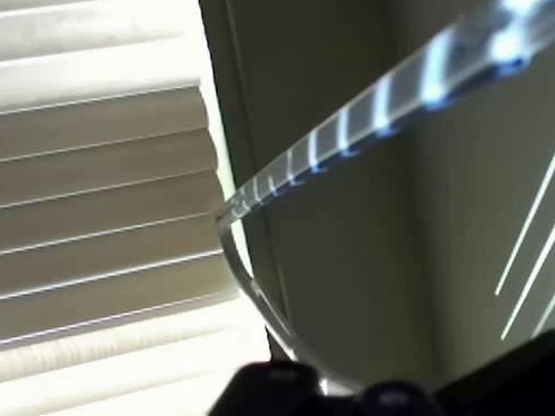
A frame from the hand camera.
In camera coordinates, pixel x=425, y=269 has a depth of 45 cm.
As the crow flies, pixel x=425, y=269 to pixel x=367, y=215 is 5 cm.
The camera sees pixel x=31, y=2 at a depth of 42 cm.
